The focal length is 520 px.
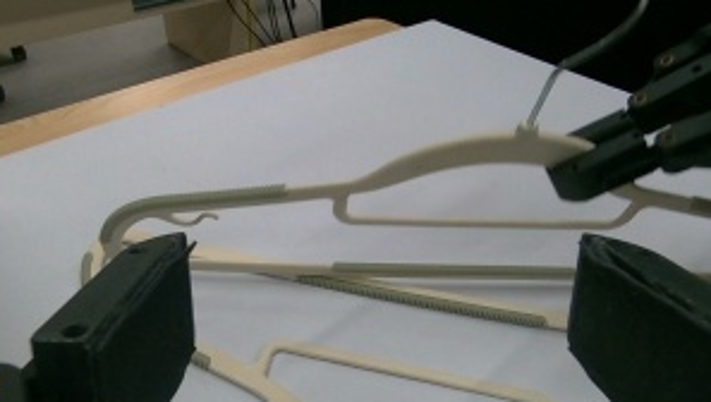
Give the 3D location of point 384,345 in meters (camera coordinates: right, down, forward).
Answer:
(0.016, 0.081, 0.285)

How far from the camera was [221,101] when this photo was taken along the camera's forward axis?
1.623 feet

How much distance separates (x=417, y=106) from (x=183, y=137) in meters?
0.221

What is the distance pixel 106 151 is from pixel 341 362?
272 millimetres

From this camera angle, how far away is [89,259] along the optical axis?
1.019ft

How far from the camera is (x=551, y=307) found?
31.7cm

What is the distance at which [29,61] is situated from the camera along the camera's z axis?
190.1 centimetres

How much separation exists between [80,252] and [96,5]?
128.7 cm

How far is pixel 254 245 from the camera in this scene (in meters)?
0.342

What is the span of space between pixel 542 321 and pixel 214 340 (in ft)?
0.614

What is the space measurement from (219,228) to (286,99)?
19.5 cm

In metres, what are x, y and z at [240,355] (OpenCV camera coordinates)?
(-0.062, 0.083, 0.272)

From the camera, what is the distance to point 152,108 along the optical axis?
0.474 meters

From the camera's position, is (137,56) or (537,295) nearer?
(537,295)

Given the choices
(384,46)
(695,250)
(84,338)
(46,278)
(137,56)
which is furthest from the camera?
(137,56)

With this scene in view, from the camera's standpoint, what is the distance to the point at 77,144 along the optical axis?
1.378 ft

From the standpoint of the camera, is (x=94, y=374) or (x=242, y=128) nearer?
(x=94, y=374)

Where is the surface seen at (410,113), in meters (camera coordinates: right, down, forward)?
(0.051, -0.081, 0.499)

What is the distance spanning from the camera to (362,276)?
0.322m

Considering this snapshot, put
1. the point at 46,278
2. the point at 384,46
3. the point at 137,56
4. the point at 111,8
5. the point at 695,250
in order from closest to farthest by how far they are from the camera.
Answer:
1. the point at 46,278
2. the point at 695,250
3. the point at 384,46
4. the point at 111,8
5. the point at 137,56

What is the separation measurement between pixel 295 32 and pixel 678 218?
1775 mm

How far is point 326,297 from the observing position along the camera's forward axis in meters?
0.310

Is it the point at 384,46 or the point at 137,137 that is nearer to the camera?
the point at 137,137
